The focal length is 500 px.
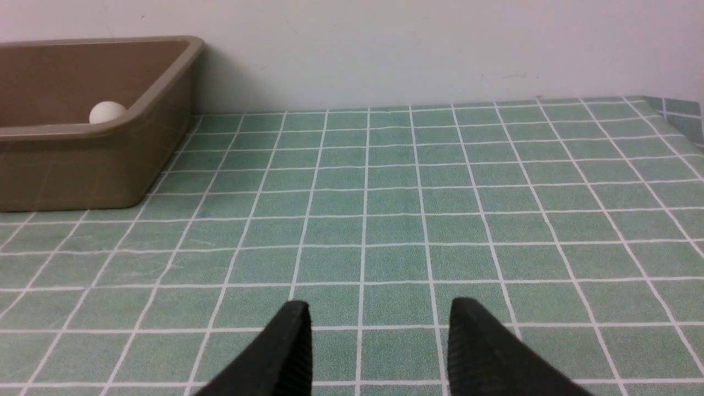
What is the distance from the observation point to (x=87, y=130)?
35.3 centimetres

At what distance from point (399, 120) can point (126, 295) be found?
1.079 ft

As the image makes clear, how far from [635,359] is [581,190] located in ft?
0.58

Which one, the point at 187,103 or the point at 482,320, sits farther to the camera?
the point at 187,103

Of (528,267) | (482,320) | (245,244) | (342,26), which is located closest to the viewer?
(482,320)

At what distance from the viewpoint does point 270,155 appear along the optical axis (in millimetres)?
500

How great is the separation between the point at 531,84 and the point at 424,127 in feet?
0.46

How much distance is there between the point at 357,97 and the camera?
580mm

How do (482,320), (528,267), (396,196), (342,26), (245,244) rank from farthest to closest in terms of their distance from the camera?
(342,26), (396,196), (245,244), (528,267), (482,320)

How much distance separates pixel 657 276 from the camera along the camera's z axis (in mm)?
337

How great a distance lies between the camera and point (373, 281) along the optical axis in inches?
13.54

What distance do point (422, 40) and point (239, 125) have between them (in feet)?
0.73

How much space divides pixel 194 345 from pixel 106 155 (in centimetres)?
16.9

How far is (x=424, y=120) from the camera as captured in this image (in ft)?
1.81

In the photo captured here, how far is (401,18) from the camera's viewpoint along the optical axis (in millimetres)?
527

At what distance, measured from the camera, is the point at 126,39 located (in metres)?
0.53

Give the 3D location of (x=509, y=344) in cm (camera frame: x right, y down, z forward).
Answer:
(2.7, 2.5, 9.2)

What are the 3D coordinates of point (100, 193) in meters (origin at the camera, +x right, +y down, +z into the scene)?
(-0.216, -0.011, 0.414)

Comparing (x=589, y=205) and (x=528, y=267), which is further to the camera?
(x=589, y=205)

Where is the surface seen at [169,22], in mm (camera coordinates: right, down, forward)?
(-205, -196, 532)

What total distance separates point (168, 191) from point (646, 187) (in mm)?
416

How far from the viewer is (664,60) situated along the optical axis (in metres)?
0.55
